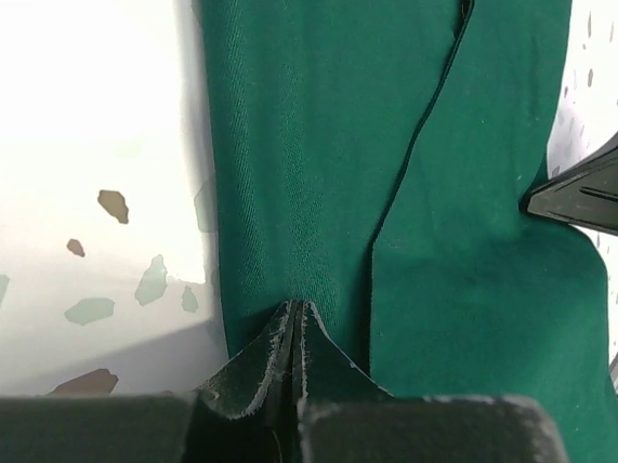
(1) How far does the camera sit from the point at (590, 24)?
(A) 1.543 m
(B) 0.359 m
(C) 0.584 m
(D) 0.949 m
Solution: (B)
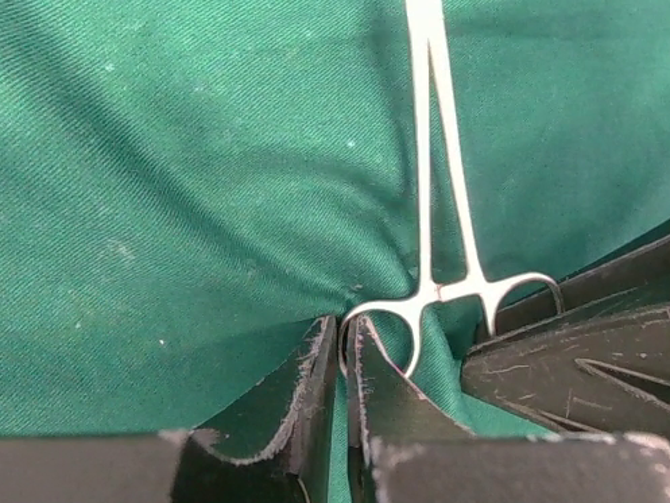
(2) How far does the camera sit from the point at (90, 219)?
(A) 0.123 m
(B) 0.051 m
(C) 0.079 m
(D) 0.191 m
Solution: (A)
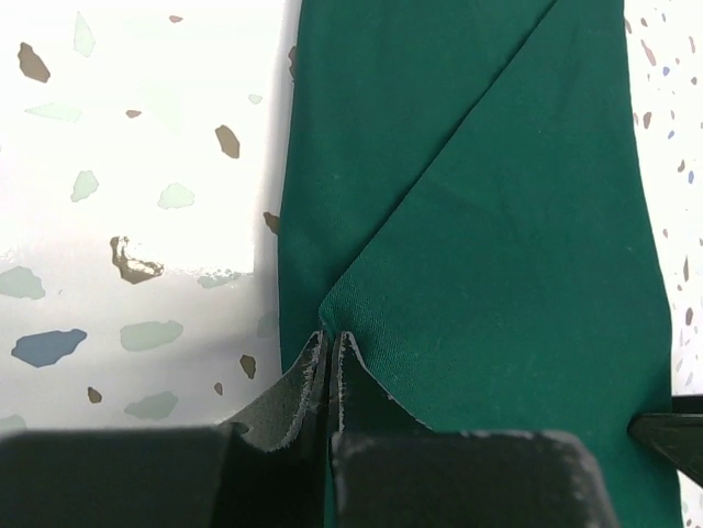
(3) How far does the camera sit from the point at (194, 292)?
(A) 0.164 m
(B) 0.351 m
(C) 0.755 m
(D) 0.076 m
Solution: (A)
